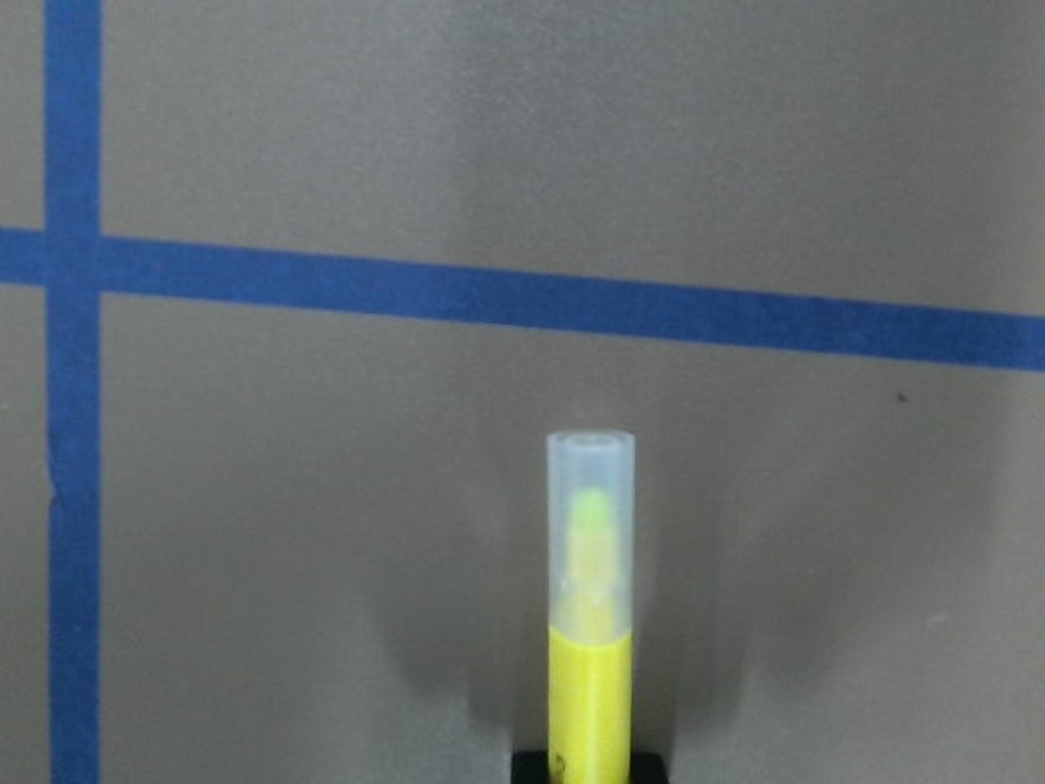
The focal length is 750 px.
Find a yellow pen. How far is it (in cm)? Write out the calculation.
Pixel: (590, 461)
Edges: (549, 607), (631, 607)
Apparent span = 631 − 549 = 82 px
Actual span ≈ 1.5 cm
Depth = focal length × actual span / apparent span = 750 × 1.5 / 82 = 13.7 cm
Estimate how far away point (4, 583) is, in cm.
14.8
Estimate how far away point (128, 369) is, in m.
0.141
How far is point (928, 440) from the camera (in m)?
0.143
